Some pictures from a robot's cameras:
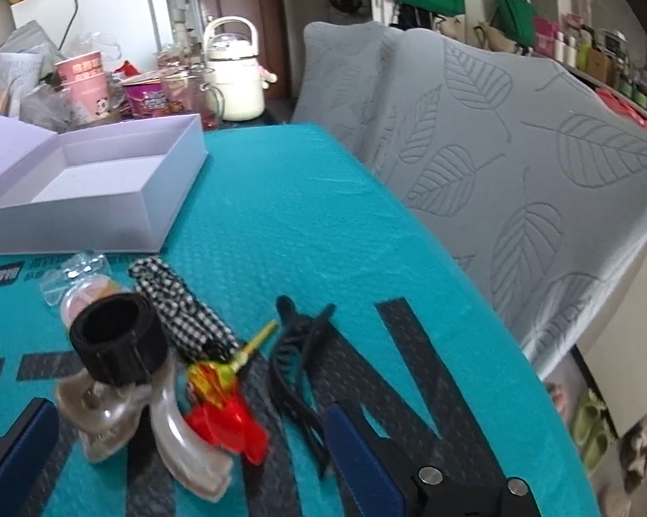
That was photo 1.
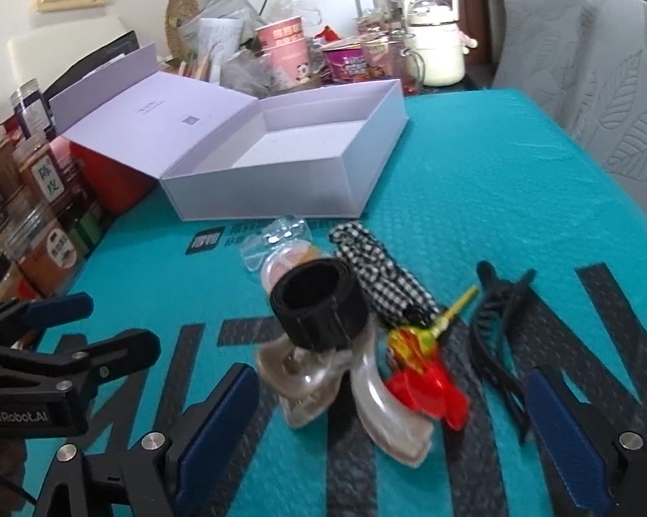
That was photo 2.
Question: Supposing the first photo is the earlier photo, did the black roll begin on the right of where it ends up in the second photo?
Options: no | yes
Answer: no

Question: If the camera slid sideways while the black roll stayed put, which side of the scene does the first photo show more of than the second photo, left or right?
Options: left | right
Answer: right

